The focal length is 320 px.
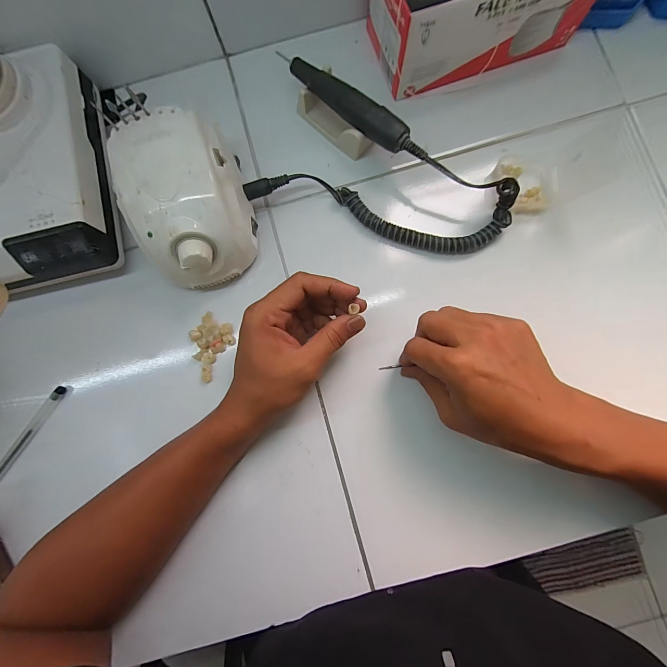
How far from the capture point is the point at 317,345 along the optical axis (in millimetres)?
262

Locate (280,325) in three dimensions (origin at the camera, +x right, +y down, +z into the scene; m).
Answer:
(-0.043, -0.007, 0.258)

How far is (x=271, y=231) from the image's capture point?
34.5 cm

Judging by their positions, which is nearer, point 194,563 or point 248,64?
point 194,563

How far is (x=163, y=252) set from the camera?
0.284 metres

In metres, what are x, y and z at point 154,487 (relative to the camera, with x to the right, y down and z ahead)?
(-0.145, 0.125, 0.257)

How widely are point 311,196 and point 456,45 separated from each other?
0.199 m

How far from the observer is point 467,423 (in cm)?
24.4

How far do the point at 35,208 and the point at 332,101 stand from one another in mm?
293

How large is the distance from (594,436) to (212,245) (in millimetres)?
336

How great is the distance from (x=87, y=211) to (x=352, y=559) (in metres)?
0.408

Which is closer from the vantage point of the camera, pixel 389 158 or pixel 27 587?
pixel 27 587

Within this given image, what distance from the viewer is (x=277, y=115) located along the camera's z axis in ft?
1.187

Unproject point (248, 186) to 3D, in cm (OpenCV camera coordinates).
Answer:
(-8.4, -14.7, 31.7)

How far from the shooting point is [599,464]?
0.219 metres

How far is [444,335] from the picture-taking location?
258 mm

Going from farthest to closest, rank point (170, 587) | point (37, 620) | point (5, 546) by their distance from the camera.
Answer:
point (5, 546), point (170, 587), point (37, 620)

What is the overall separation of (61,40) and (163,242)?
0.297 metres

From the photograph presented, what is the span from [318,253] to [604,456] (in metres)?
0.292

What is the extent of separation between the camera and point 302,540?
0.311 meters

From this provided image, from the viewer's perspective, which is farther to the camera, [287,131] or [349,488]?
[287,131]

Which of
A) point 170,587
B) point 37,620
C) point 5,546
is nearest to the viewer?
point 37,620

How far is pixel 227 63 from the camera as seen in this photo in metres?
0.370
